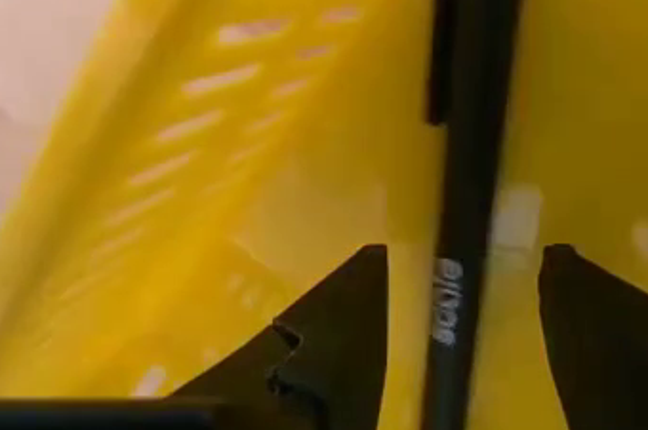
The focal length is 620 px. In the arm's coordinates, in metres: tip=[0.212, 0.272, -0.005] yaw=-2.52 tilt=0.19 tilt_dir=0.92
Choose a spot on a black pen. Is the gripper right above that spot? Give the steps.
Black pen: at (471, 120)
Where the gripper would land: (471, 269)
Gap right in the picture ~ -0.001 m
Gap up in the picture ~ 0.028 m
Picture right, in the arm's axes = (cos(yaw), sin(yaw)) = (cos(-2.52), sin(-2.52)) = (-0.813, -0.582)
Picture up, in the arm's axes = (-sin(yaw), cos(yaw)) = (0.582, -0.813)
Move = gap right * picture right + gap up * picture up = -0.001 * (-0.813, -0.582) + 0.028 * (0.582, -0.813) = (0.017, -0.022) m
New position = tip + move = (0.212, 0.272) + (0.017, -0.022) = (0.229, 0.250) m
Distance to move = sqrt(0.017**2 + (-0.022)**2) = 0.028 m
Lined up (within 0.02 m)? 0.028 >= 0.02, so no
